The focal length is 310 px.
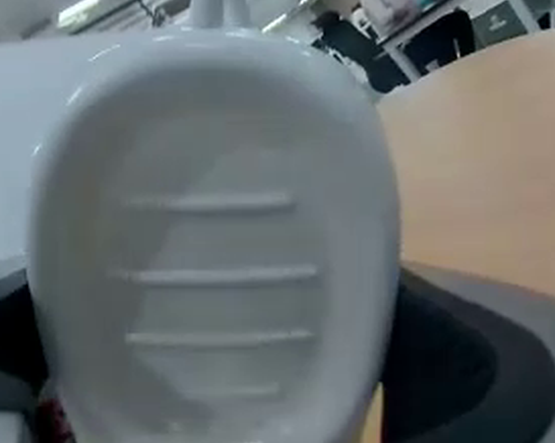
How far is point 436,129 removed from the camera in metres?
0.516

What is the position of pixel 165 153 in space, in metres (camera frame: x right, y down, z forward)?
(-0.027, -0.015, 0.069)

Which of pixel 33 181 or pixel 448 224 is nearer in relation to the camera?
pixel 33 181

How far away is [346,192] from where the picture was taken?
7.8 cm

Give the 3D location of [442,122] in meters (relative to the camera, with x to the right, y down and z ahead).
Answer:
(0.299, -0.157, 0.509)

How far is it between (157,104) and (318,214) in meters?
0.048

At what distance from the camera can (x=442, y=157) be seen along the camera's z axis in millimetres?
447

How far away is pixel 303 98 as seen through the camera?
70mm

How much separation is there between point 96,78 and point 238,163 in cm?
4.2

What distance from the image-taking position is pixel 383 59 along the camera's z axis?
5.902 feet

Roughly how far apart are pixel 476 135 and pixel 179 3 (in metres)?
5.235

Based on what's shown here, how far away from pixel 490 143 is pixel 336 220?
40.4cm

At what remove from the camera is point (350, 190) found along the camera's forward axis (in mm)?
78

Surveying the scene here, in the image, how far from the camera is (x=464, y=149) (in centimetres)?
41.1

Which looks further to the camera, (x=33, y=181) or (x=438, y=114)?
(x=438, y=114)

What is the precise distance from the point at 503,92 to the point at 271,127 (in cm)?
51.4

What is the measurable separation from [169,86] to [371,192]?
57 millimetres

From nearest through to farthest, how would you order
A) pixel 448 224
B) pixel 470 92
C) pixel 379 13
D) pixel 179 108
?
pixel 179 108
pixel 448 224
pixel 470 92
pixel 379 13

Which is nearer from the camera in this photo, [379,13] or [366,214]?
[366,214]

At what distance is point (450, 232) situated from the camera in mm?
340

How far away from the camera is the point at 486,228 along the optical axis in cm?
29.9

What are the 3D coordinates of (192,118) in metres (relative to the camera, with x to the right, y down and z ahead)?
(-0.020, -0.024, 0.068)

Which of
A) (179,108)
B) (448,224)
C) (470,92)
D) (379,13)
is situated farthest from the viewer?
(379,13)
